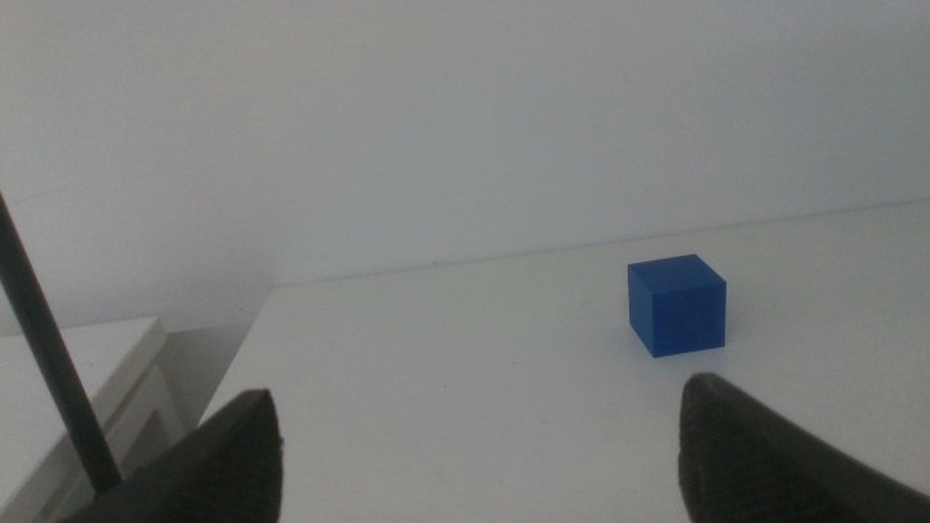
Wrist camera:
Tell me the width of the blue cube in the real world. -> Roughly 2.6 inches.
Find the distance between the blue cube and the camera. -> Roughly 16.7 inches.
